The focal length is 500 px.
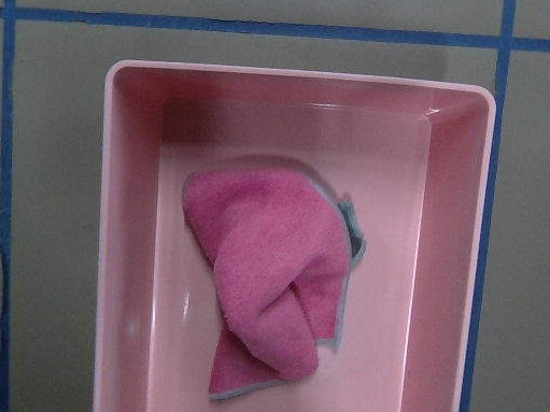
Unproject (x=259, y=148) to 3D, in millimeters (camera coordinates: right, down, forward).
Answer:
(-13, -48, 416)

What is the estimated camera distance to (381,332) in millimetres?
427

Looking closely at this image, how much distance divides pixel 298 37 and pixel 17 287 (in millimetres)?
319

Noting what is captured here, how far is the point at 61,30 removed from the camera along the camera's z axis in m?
0.408

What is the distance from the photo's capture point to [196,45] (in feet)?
1.337

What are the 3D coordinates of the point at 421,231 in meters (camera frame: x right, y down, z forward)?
(0.123, 0.022, 0.416)

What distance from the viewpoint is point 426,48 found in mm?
404

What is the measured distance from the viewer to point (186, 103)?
0.410 metres

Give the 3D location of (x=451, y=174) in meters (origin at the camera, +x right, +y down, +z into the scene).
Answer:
(0.129, -0.023, 0.362)

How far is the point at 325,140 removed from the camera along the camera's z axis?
41.4 centimetres

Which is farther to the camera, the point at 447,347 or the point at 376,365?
the point at 376,365

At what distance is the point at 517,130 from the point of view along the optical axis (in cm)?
41.0

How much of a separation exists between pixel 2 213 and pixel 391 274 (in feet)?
1.095

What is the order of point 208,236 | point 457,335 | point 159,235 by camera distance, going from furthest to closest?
point 159,235
point 208,236
point 457,335

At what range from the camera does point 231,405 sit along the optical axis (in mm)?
431

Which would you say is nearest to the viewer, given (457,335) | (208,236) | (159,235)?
(457,335)

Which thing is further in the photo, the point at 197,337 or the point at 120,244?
the point at 197,337

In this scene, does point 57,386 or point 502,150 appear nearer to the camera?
point 502,150

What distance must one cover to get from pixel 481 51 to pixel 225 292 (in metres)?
0.282

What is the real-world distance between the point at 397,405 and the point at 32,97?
40.4 cm

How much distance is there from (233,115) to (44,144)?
0.522 ft

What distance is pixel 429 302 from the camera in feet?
1.270

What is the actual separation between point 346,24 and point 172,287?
0.862ft
